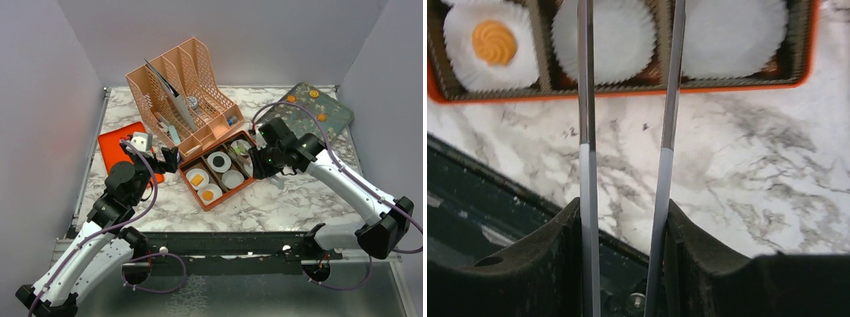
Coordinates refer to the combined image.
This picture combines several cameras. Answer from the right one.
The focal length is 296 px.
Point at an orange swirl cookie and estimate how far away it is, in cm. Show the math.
Pixel: (495, 43)
Opposite edges: (482, 59), (505, 26)
Size in the image = sqrt((505 - 482)^2 + (59 - 26)^2) = 40 px
Physical size ≈ 3.9 cm
Depth = focal length * physical size / size in the image = 296 * 3.9 / 40 = 28.9 cm
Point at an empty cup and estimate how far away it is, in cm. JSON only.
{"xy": [603, 32], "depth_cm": 26.8}
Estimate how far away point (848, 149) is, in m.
0.287
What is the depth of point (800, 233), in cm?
32.8
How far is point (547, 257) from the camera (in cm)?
7.5
